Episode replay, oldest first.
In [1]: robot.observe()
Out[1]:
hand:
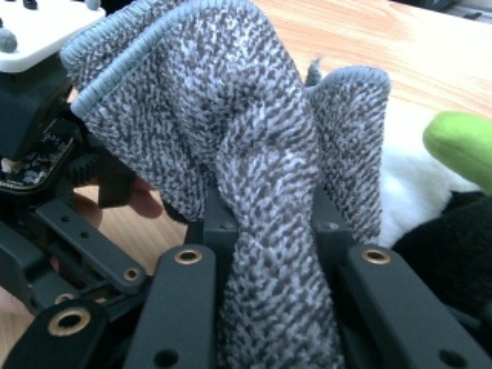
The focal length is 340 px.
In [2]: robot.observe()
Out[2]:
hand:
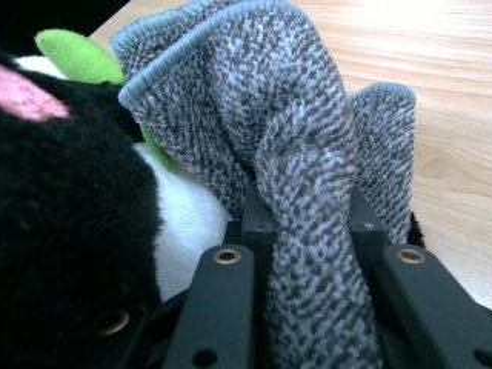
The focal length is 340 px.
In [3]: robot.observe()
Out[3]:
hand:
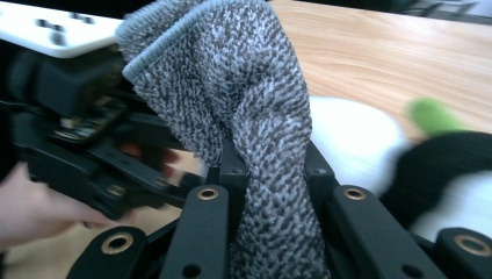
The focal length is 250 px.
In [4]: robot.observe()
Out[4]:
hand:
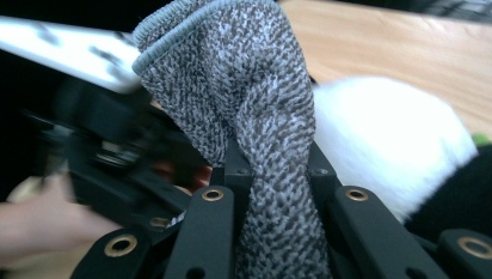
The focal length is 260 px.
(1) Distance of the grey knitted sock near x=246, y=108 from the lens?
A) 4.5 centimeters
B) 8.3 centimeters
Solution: B
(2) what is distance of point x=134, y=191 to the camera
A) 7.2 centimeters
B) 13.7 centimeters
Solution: B
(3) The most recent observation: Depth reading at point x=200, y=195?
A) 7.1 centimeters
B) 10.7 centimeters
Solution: A
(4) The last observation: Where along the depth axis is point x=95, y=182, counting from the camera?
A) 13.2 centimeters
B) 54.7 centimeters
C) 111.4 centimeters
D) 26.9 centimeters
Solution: A
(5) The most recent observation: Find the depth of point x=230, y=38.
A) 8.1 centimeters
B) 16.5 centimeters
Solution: A
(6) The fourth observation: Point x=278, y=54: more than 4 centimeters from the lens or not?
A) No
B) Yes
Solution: B
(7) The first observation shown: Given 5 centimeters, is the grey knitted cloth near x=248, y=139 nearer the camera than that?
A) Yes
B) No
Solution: B
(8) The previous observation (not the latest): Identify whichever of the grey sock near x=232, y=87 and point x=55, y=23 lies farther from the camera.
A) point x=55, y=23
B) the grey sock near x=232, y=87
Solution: A
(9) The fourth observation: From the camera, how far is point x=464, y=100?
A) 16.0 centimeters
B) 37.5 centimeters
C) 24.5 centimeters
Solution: C
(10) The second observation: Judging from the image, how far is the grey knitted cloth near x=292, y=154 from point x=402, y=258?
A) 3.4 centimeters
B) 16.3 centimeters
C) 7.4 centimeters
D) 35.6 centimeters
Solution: A
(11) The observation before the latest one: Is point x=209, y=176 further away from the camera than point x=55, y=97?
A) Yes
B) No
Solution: B
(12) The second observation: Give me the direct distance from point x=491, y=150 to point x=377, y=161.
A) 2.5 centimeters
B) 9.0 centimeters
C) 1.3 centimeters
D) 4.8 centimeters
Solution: B
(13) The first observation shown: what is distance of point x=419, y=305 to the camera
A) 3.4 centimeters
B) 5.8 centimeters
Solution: B
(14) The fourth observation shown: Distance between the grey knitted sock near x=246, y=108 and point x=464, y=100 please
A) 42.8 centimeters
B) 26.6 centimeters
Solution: B
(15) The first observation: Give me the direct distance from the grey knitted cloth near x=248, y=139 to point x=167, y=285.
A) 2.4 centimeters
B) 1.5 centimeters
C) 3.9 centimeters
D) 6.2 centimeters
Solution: C
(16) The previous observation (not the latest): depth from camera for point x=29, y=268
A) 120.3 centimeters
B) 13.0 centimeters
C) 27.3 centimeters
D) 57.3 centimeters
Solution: C
